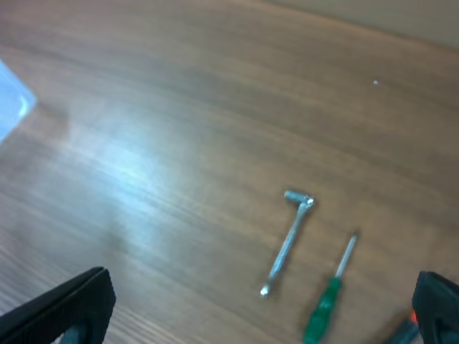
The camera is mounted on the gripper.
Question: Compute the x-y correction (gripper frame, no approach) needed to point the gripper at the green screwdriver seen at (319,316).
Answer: Go 5.6 centimetres to the right and 18.9 centimetres down.

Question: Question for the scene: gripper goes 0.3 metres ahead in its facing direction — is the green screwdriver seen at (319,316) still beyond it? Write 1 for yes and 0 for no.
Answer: 0

